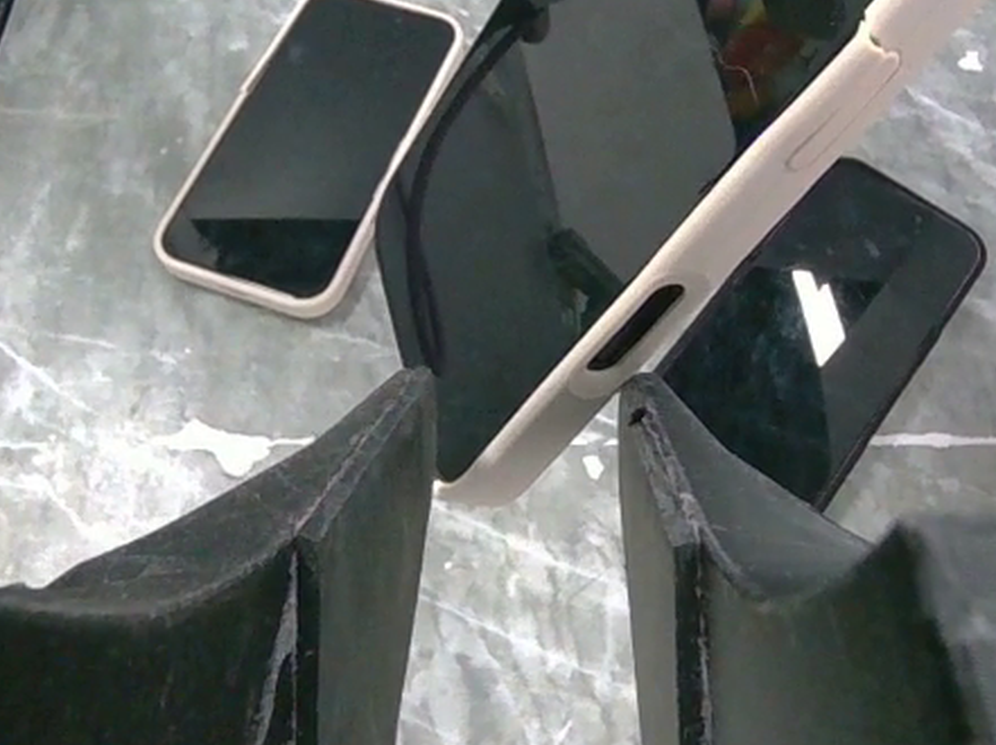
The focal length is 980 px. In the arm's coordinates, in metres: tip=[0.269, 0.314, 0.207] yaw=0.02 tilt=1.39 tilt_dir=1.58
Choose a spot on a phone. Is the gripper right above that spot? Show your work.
Phone: at (263, 233)
Going straight down, the gripper lands at: (526, 396)
Gap right in the image ≈ -0.099 m
Gap up in the image ≈ 0.139 m
Image right, in the arm's axes = (cos(yaw), sin(yaw)) = (cos(0.02), sin(0.02)) = (1.000, 0.020)
Image up, in the arm's axes = (-sin(yaw), cos(yaw)) = (-0.020, 1.000)
Move = gap right × image right + gap up × image up = -0.099 × (1.000, 0.020) + 0.139 × (-0.020, 1.000) = (-0.102, 0.137) m
Goal = tip + move = (0.269, 0.314) + (-0.102, 0.137) = (0.167, 0.451) m
Distance to move = √((-0.102)² + 0.137²) = 0.171 m
Lined up (within 0.02 m)? 0.171 ≥ 0.02, so no
